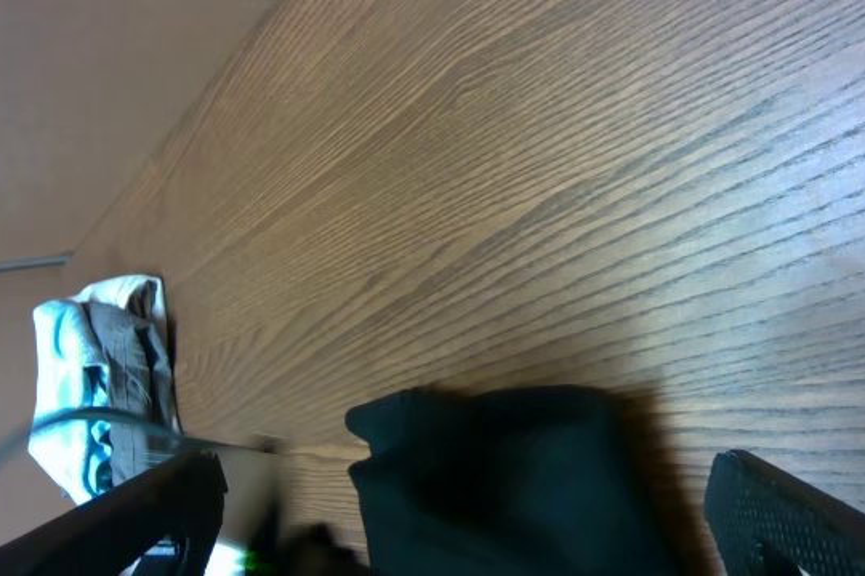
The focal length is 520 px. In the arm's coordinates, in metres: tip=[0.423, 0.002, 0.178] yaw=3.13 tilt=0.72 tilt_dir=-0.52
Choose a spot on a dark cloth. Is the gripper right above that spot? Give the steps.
Dark cloth: pixel (503, 495)
Where the gripper would land: (712, 329)
Offset right in the picture: about -0.091 m
Offset up in the picture: about -0.095 m
Picture right, in the arm's axes = (cos(yaw), sin(yaw)) = (cos(3.13), sin(3.13)) = (-1.000, 0.012)
Picture up, in the arm's axes = (-sin(yaw), cos(yaw)) = (-0.012, -1.000)
Move = offset right * picture right + offset up * picture up = -0.091 * (-1.000, 0.012) + (-0.095) * (-0.012, -1.000) = (0.092, 0.094) m
Target = tip + move = (0.423, 0.002) + (0.092, 0.094) = (0.515, 0.096) m
Distance to move = sqrt(0.092^2 + 0.094^2) = 0.132 m
Lined up (within 0.02 m)? 0.132 >= 0.02, so no
